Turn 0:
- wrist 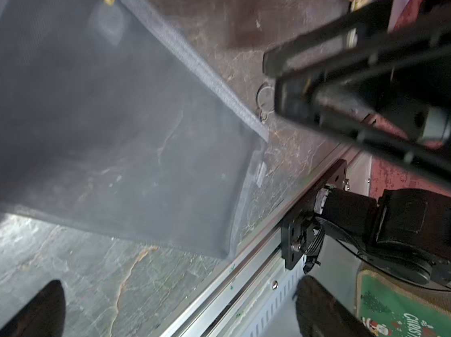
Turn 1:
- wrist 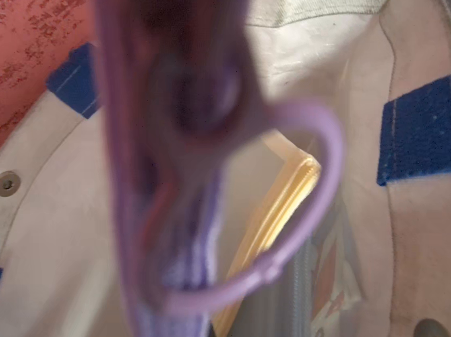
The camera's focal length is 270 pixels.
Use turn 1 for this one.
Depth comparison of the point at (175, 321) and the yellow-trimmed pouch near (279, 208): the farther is the yellow-trimmed pouch near (279, 208).
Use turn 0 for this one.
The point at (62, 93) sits 11.6 centimeters from the camera.
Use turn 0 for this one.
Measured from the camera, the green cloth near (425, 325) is 71.8 centimeters away.
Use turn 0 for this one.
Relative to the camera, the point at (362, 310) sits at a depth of 80.6 centimeters.
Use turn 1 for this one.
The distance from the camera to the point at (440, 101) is 12.4 centimeters.
